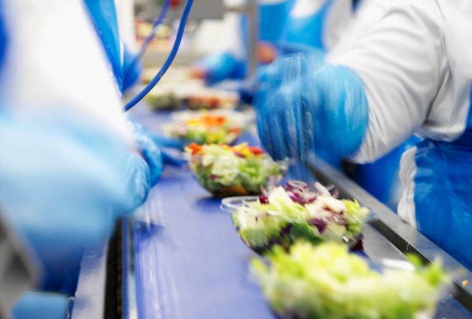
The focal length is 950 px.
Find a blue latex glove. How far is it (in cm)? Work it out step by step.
Pixel: (312, 110)
Endpoints: (257, 117), (366, 105)
Apparent span = √((366 − 257)² + (117 − 105)²) = 110 px
Physical span ≈ 14.1 cm
Distance from the camera = focal length × physical span / apparent span = 950 × 14.1 / 110 = 121.8 cm
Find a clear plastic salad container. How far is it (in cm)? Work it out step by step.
Pixel: (296, 217)
Endpoints: (221, 207), (371, 217)
Apparent span = √((371 − 221)² + (217 − 207)²) = 150 px
Physical span ≈ 16.9 cm
Distance from the camera = focal length × physical span / apparent span = 950 × 16.9 / 150 = 107.0 cm
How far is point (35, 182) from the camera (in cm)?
78.5
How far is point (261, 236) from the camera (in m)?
1.07
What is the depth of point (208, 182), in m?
1.38
